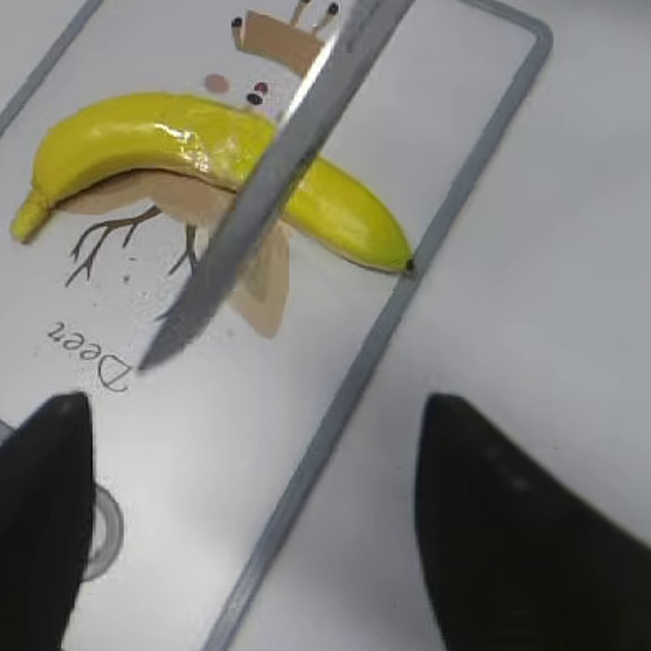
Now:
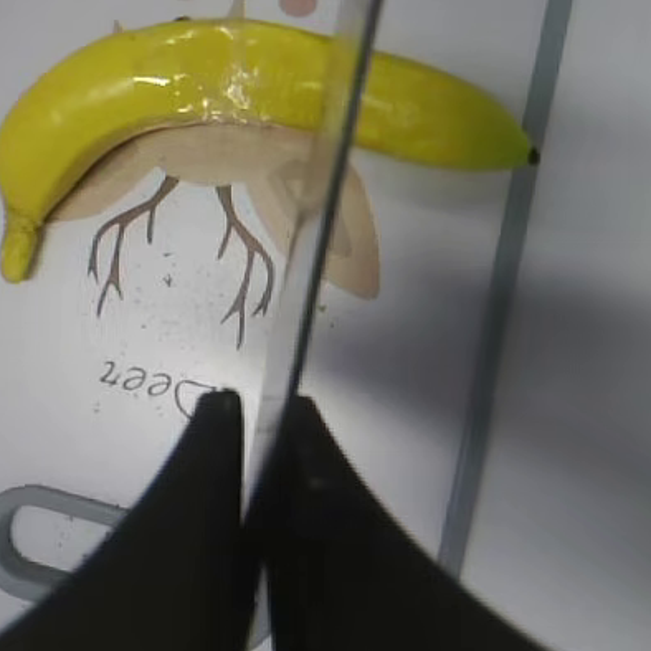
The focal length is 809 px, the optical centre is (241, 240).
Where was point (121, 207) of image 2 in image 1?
[113, 215]
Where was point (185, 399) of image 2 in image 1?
[106, 369]
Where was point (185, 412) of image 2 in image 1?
[102, 378]
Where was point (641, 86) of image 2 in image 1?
[505, 254]
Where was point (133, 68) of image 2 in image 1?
[160, 117]
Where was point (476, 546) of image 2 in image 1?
[283, 557]
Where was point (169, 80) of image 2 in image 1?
[181, 133]
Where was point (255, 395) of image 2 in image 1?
[158, 383]
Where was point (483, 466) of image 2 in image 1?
[309, 495]
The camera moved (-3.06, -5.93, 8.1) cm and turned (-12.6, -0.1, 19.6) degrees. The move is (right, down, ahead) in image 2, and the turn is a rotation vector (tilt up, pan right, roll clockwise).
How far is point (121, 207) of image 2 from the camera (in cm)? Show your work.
Same point in image 1: (113, 215)
Lens distortion: small
With the camera's turn undone = (113, 215) rotated by (12.6, 0.1, -19.6) degrees = (79, 82)
Parallax in y = 82 - 207 = -125 px
Pixels from centre = 82 - 240 = -158 px
Depth = (focal length * move down - pixels from centre * move ahead) / parallax = (809 * (-5.93) - (-158) * 8.1) / (-125) = (-4797.37 - (-1279.8)) / (-125) = -3517.57 / (-125) = 28.1 cm
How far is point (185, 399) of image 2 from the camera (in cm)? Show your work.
Same point in image 1: (106, 369)
Lens distortion: small
With the camera's turn undone = (106, 369) rotated by (12.6, 0.1, -19.6) degrees = (130, 230)
Parallax in y = 230 - 399 = -169 px
Pixels from centre = 230 - 240 = -10 px
Depth = (focal length * move down - pixels from centre * move ahead) / parallax = (809 * (-5.93) - (-10) * 8.1) / (-169) = (-4797.37 - (-81)) / (-169) = -4716.37 / (-169) = 27.9 cm
